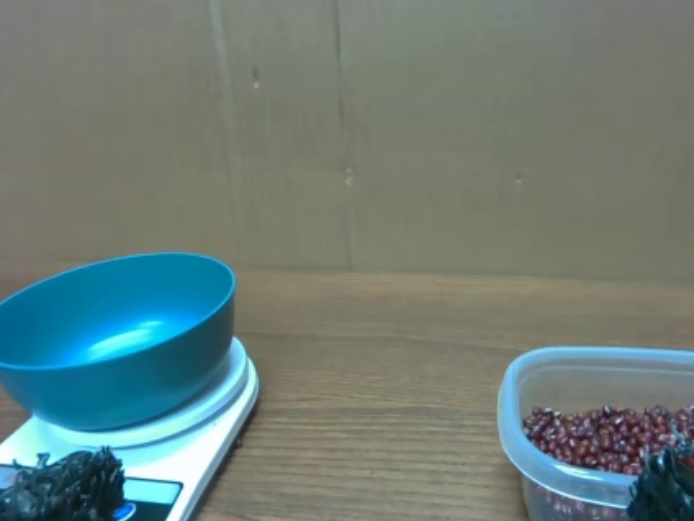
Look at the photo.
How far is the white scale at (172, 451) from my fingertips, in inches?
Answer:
Approximately 11.4 in.
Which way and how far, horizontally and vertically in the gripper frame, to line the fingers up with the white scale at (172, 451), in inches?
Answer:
5.3 in left, 6.6 in down.
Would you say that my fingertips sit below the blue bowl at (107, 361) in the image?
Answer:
Yes.
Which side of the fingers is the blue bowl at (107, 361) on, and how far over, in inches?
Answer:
6.1 in left.
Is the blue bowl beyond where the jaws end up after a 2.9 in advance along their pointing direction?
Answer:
Yes.
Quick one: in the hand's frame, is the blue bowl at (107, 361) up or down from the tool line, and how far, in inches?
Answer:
3.6 in down.
